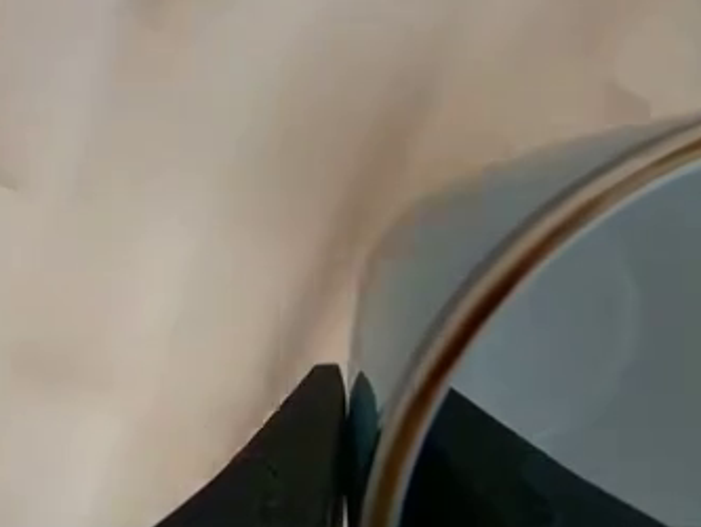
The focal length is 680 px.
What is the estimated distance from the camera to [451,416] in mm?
84

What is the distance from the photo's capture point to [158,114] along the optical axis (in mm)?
206

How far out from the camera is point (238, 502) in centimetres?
6.2

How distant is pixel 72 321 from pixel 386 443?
173mm

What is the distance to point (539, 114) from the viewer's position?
0.214 metres

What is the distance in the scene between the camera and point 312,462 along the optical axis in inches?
2.79

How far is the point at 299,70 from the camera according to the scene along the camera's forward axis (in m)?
0.205

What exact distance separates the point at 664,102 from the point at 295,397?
175 millimetres

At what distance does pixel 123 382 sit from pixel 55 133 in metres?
0.085

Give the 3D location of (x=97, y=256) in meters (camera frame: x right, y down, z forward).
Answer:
(-0.082, -0.002, 0.216)

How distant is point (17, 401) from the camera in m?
0.228

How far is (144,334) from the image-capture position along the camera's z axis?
8.83 inches

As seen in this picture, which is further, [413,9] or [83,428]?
[83,428]

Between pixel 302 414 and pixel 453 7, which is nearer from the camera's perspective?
pixel 302 414

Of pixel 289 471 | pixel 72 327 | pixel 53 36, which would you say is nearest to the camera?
pixel 289 471

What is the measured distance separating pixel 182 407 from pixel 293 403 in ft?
0.513

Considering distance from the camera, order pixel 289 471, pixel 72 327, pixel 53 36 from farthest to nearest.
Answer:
1. pixel 72 327
2. pixel 53 36
3. pixel 289 471

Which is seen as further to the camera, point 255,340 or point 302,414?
point 255,340

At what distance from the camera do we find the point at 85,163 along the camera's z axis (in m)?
0.208

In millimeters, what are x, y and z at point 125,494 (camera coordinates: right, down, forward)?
(-82, 83, 240)

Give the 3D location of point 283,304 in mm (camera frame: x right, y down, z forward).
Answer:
(-23, 14, 225)

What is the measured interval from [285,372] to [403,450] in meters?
0.158

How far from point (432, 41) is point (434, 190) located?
0.045 metres
